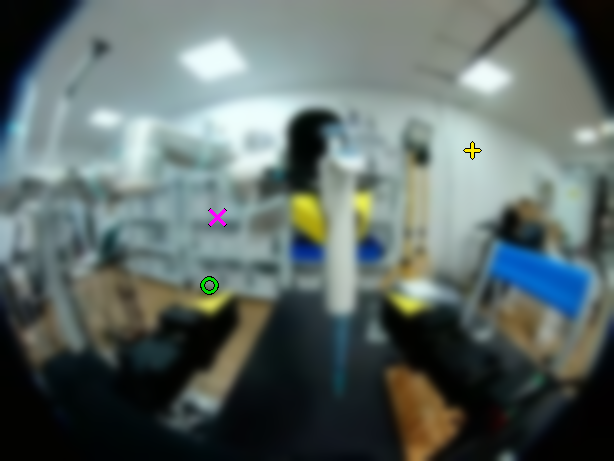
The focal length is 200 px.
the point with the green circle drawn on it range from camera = 2.07 m
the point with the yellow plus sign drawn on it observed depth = 2.10 m
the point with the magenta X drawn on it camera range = 2.00 m
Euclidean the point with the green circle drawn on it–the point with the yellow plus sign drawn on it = 3.95 m
